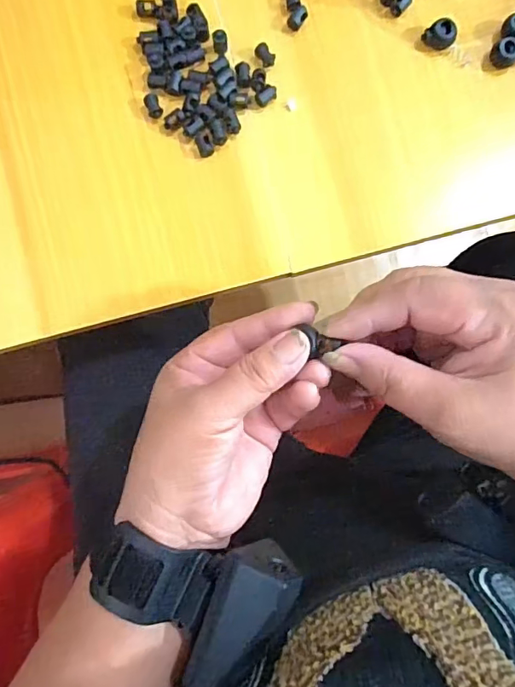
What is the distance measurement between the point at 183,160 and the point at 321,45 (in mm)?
123

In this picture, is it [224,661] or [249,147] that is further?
[249,147]

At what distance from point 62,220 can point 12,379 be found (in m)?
0.296

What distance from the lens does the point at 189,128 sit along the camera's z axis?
319 mm

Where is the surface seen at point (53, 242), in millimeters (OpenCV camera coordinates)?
(-135, -67, 321)

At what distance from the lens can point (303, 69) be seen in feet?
1.075

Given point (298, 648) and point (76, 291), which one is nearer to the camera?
point (298, 648)

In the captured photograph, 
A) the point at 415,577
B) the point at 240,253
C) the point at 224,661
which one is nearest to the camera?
the point at 224,661

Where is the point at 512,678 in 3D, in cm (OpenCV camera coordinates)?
(10.1, 13.3, 19.3)

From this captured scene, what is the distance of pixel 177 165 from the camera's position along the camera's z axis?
32.3 cm

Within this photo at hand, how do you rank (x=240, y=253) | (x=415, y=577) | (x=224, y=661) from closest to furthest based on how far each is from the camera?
(x=224, y=661), (x=415, y=577), (x=240, y=253)

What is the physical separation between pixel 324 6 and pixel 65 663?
41.7 cm

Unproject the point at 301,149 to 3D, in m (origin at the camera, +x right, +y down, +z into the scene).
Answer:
(0.029, -0.128, 0.321)

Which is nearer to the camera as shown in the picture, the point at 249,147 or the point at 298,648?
the point at 298,648

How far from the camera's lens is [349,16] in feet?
1.086

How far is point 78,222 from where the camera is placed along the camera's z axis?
32.2 centimetres

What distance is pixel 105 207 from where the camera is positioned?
0.323m

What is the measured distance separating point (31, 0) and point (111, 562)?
366mm

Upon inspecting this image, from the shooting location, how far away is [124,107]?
0.327 m

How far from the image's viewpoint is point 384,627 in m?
0.217

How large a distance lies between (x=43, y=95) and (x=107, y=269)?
127mm

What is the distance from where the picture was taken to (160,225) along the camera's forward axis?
12.71 inches
